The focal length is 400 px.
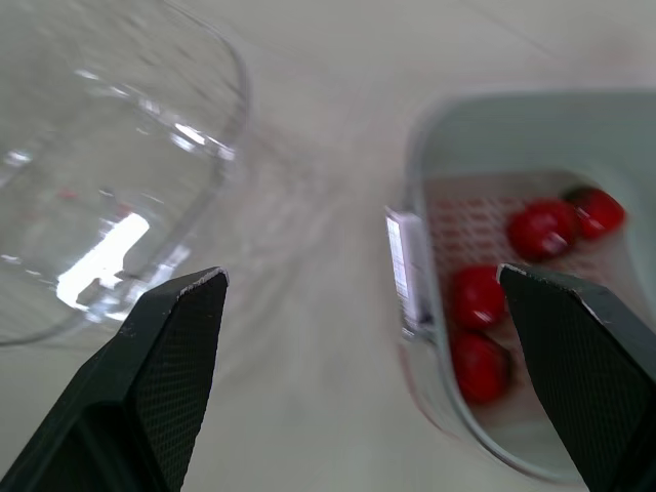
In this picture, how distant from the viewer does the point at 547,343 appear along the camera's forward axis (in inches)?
3.14

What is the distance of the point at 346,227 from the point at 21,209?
6.76 inches

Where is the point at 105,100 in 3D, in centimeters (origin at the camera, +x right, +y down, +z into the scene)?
(-12.9, -8.4, 23.0)

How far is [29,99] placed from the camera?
22.7 centimetres

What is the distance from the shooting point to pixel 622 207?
206 mm

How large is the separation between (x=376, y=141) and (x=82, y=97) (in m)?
0.171

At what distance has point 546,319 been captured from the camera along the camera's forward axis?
80 millimetres

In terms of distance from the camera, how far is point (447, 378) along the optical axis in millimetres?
140

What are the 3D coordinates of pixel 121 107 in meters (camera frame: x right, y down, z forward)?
(-0.119, -0.080, 0.230)

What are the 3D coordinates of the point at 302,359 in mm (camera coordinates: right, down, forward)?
(-13, 55, 199)

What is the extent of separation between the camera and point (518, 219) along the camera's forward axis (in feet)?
0.686

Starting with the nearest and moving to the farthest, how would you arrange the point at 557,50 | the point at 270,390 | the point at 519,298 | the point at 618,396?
the point at 618,396 → the point at 519,298 → the point at 270,390 → the point at 557,50

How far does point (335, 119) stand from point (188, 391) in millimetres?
197

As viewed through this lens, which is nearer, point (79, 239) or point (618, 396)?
point (618, 396)

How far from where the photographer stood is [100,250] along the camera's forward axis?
0.207 meters

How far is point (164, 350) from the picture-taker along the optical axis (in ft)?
0.209

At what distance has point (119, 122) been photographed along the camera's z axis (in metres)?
0.228

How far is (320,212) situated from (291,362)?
8.0cm

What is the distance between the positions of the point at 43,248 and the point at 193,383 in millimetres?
179

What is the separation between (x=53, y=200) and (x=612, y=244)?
0.298 metres

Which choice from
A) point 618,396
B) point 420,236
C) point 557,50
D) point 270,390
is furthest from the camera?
point 557,50

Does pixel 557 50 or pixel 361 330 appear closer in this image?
pixel 361 330

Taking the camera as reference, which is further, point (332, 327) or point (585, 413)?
point (332, 327)
